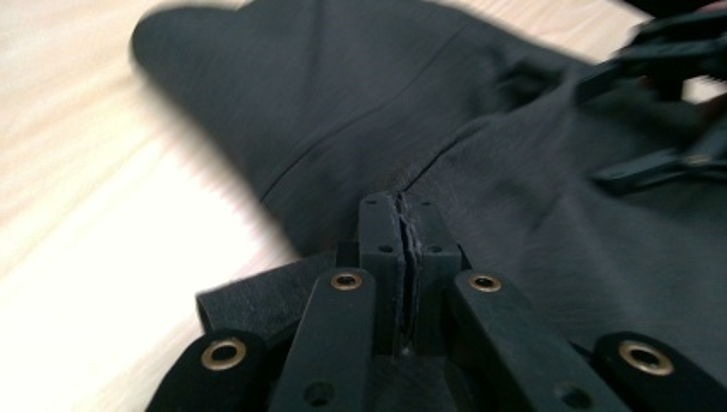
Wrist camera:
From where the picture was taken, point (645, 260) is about 20.6 cm away.
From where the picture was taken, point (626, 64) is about 24.5 cm away.
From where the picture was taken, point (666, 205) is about 22.8 cm away.
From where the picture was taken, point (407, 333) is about 9.0 cm away.
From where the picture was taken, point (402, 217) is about 10.5 cm away.
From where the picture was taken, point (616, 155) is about 24.7 cm away.
